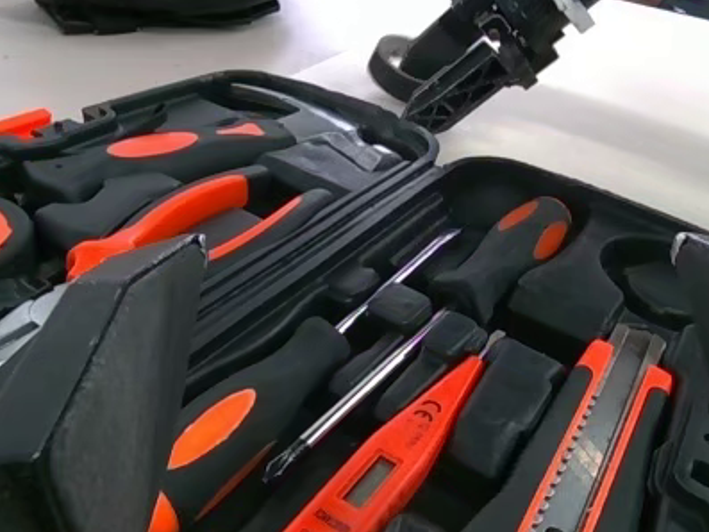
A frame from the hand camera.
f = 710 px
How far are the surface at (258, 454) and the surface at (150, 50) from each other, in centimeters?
approx 36.4 centimeters
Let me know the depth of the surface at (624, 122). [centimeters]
44.7 centimeters or so.
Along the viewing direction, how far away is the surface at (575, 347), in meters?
0.235 meters, roughly.
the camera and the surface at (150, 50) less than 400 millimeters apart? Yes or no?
No.
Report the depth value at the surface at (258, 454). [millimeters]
I'd say 184 millimeters.
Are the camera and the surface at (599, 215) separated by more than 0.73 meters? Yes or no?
No.
